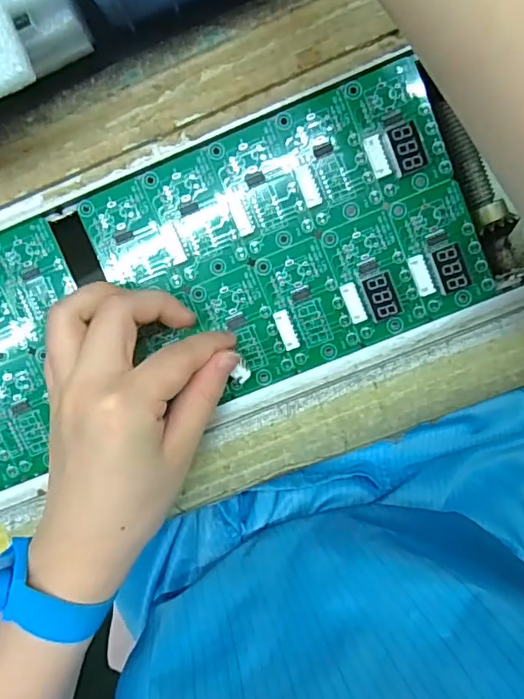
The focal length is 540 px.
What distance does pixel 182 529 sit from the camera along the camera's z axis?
44.6 cm

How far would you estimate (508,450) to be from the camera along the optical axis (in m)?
0.461

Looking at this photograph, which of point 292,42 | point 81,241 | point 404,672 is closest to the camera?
point 404,672

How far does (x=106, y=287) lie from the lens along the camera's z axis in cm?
25.8

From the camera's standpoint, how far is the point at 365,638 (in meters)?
0.248

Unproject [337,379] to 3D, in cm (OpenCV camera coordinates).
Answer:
(3.9, 1.6, 28.4)

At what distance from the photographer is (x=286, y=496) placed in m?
0.414

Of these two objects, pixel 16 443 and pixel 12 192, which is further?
pixel 16 443

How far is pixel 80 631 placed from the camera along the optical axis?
0.807ft

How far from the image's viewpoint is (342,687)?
23.0 centimetres

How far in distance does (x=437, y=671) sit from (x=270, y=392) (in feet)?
0.471

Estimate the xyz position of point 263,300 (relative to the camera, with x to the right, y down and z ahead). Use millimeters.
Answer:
(1, -26, 288)

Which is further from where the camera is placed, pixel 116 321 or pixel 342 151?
pixel 342 151

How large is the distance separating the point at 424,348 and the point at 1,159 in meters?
0.233

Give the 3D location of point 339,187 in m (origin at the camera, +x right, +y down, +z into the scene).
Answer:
(0.040, -0.083, 0.277)

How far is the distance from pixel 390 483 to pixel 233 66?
30.6cm

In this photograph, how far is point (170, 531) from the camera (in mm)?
451

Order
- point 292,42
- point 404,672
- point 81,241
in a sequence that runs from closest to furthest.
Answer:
point 404,672 → point 292,42 → point 81,241

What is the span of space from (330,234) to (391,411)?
0.317 ft

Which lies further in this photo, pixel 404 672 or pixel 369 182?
pixel 369 182

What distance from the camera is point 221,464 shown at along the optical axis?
0.289 m

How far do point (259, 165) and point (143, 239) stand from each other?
7.1cm

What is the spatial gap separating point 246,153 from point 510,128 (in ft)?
0.439
